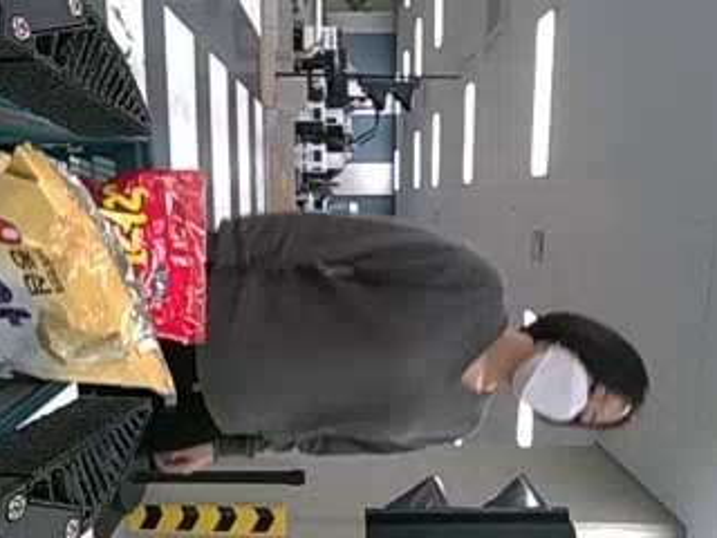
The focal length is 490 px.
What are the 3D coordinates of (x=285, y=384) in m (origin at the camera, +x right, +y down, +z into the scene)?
(-0.132, 0.208, 0.868)

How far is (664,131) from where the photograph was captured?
2.548 meters

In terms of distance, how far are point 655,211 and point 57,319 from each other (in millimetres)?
2932

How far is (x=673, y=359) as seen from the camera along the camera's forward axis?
8.119ft

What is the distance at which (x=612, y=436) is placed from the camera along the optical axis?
9.848 ft

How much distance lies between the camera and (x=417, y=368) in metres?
0.875

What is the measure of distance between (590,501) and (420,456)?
93.6 centimetres

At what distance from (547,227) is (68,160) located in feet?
12.785

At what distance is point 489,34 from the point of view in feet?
17.737

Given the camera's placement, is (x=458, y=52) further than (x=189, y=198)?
Yes

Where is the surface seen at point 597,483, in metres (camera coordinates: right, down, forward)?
(1.297, 1.171, 2.728)

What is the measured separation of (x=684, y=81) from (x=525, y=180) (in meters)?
2.006

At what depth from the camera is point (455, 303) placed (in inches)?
34.40

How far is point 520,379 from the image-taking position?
0.905 m

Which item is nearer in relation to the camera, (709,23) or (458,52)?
(709,23)

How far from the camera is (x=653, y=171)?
2.637 meters

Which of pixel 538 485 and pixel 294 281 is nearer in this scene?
pixel 294 281

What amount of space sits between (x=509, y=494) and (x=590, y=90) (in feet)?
8.660

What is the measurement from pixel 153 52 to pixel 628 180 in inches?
110.16

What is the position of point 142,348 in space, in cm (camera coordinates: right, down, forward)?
(-13.8, 5.1, 30.1)

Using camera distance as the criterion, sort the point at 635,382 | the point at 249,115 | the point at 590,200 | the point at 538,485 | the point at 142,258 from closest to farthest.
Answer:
the point at 142,258 < the point at 635,382 < the point at 538,485 < the point at 590,200 < the point at 249,115

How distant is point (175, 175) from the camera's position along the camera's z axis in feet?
1.572

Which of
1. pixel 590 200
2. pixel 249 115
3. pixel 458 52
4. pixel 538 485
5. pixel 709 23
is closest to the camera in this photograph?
pixel 709 23
